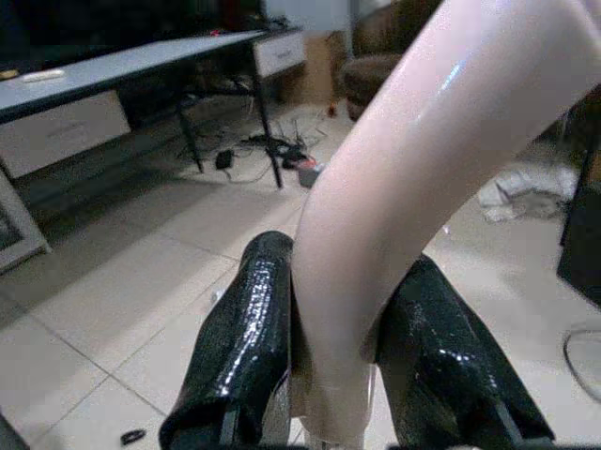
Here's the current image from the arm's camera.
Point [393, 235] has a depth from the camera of 6.1 cm.
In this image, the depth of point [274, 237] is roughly 8.5 cm.
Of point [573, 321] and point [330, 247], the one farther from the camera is point [573, 321].
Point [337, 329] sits 6.8 cm from the camera.
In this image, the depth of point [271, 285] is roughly 6.5 cm.
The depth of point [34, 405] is 90.8 cm.
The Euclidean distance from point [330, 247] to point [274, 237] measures 2.5 cm.
